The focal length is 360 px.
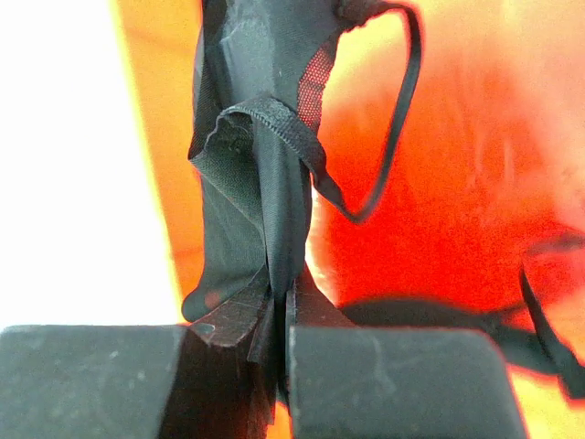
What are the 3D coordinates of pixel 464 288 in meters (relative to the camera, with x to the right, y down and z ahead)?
(0.098, 0.042, 0.212)

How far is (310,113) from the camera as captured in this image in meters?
0.106

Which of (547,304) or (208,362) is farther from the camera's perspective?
(547,304)

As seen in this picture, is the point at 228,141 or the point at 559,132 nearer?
the point at 228,141

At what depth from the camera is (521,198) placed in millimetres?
193

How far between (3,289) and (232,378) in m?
0.559

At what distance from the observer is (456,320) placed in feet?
0.666

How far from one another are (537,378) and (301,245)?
0.575ft

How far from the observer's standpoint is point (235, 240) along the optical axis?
0.561ft

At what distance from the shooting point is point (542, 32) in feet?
0.587

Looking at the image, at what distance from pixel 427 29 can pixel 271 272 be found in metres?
0.173

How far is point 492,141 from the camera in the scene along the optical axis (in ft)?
0.641

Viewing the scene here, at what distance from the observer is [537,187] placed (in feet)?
0.619

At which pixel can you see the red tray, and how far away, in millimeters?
(457, 183), 206 millimeters

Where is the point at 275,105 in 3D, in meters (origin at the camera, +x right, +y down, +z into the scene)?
(-0.007, -0.032, 0.103)

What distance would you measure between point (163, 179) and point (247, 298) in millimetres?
152

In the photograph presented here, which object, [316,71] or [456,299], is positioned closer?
[316,71]

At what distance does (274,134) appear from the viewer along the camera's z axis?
0.343 feet

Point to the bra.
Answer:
[260,165]
